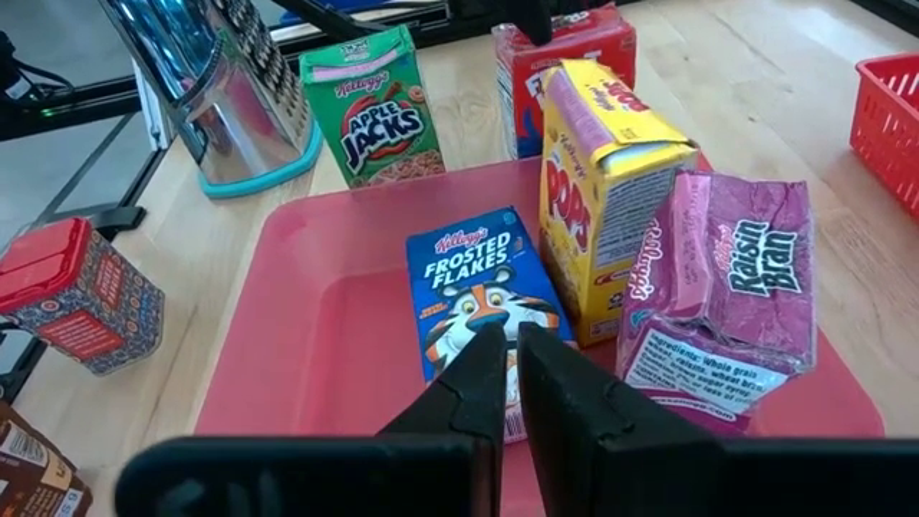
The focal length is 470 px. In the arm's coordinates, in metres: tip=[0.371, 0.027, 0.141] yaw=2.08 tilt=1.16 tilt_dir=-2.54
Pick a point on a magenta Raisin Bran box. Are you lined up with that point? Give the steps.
Magenta Raisin Bran box: at (718, 293)
Where the gripper would land if it went straight down: below the image
Offset right in the image ≈ 0.058 m
Offset up in the image ≈ 0.020 m
Image right, in the arm's axes = (cos(yaw), sin(yaw)) = (cos(2.08), sin(2.08)) = (-0.487, 0.873)
Image up, in the arm's axes = (-sin(yaw), cos(yaw)) = (-0.873, -0.487)
Move = offset right × image right + offset up × image up = 0.058 × (-0.487, 0.873) + 0.020 × (-0.873, -0.487) = (-0.046, 0.041) m
Target = tip + move = (0.371, 0.027) + (-0.046, 0.041) = (0.325, 0.068) m
Length of the move = √((-0.046)² + 0.041²) = 0.062 m
Lined up (within 0.02 m)? 0.062 ≥ 0.02, so no
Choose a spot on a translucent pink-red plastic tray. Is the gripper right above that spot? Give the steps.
Translucent pink-red plastic tray: at (318, 316)
Where the gripper would land if it went straight down: below the image
Offset right in the image ≈ -0.133 m
Offset up in the image ≈ 0.127 m
Image right, in the arm's axes = (cos(yaw), sin(yaw)) = (cos(2.08), sin(2.08)) = (-0.487, 0.873)
Image up, in the arm's axes = (-sin(yaw), cos(yaw)) = (-0.873, -0.487)
Move = offset right × image right + offset up × image up = -0.133 × (-0.487, 0.873) + 0.127 × (-0.873, -0.487) = (-0.046, -0.178) m
Target = tip + move = (0.371, 0.027) + (-0.046, -0.178) = (0.325, -0.151) m
Length of the move = √((-0.046)² + (-0.178)²) = 0.184 m
Lined up (within 0.02 m)? 0.184 ≥ 0.02, so no
